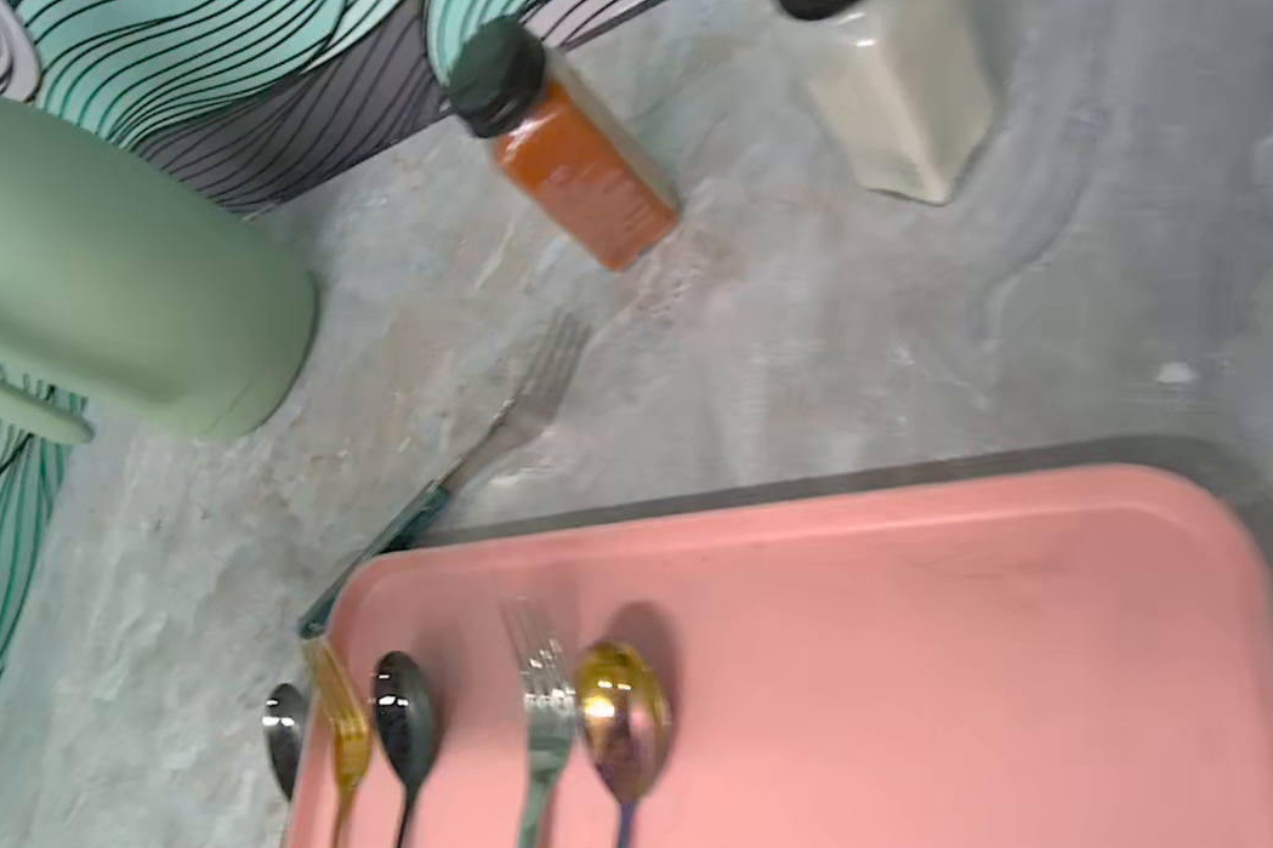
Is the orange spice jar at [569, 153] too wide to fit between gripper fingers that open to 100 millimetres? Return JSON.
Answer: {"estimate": false}
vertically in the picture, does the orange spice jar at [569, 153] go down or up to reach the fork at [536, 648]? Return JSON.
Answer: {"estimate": "down"}
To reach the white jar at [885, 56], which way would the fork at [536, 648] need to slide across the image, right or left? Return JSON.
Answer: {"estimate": "right"}
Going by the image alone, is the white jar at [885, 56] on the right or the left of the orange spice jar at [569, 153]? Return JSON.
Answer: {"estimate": "right"}
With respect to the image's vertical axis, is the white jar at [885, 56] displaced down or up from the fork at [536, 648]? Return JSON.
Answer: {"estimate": "up"}
